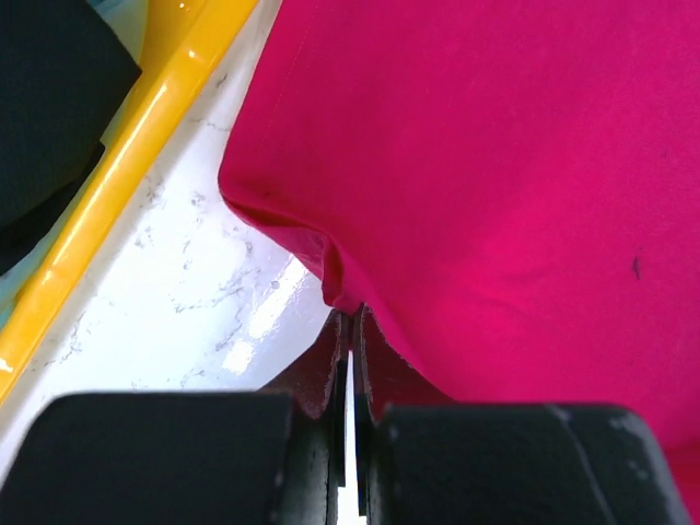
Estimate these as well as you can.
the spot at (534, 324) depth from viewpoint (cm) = 29.4
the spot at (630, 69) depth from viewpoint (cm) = 24.1
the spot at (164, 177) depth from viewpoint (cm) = 19.7
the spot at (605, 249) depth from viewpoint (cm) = 28.6
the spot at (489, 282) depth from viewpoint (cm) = 27.0
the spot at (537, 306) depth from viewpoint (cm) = 28.9
